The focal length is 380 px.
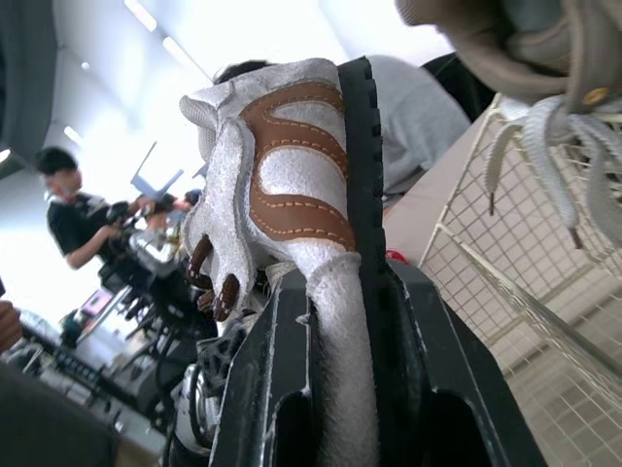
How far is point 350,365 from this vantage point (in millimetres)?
65

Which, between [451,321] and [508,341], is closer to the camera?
[451,321]

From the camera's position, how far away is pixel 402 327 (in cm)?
6.5

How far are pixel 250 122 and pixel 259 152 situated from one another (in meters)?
0.014

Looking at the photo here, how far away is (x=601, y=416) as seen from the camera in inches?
8.99

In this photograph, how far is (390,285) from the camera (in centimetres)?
7.6

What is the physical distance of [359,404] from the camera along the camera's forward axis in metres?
0.063

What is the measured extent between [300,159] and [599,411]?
25.9cm

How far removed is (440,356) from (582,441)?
9.71 inches

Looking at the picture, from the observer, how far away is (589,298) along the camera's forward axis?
0.279 meters

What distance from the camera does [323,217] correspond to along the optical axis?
0.083 metres

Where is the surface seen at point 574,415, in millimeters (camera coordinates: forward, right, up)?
(239, 171, -116)

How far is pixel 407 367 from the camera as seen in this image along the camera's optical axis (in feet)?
0.202

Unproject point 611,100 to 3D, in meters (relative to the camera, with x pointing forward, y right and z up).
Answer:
(0.127, 0.103, 0.045)

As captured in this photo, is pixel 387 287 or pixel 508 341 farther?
pixel 508 341

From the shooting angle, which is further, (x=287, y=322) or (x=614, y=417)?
(x=614, y=417)

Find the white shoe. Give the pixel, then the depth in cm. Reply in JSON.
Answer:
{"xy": [282, 166], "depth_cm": 9.5}

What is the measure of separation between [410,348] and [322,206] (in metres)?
0.037
